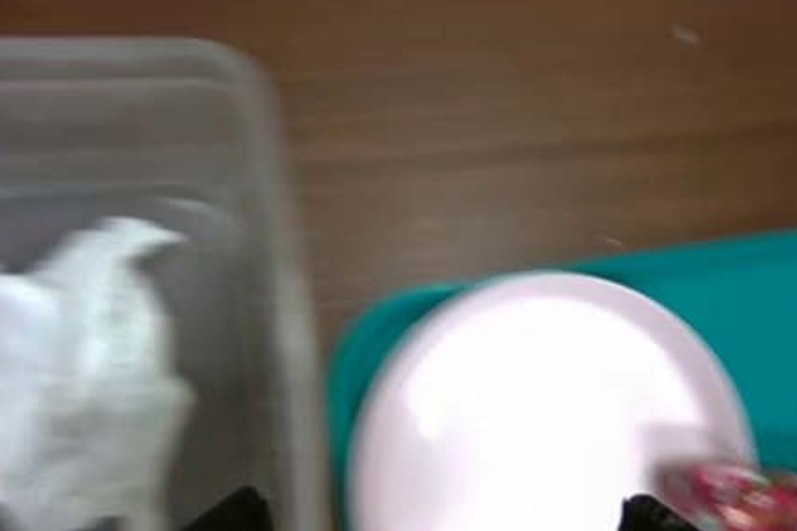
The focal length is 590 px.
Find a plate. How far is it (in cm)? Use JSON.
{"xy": [552, 388], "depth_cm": 28.2}
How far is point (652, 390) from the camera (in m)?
0.284
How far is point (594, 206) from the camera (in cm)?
30.7
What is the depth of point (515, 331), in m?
0.272
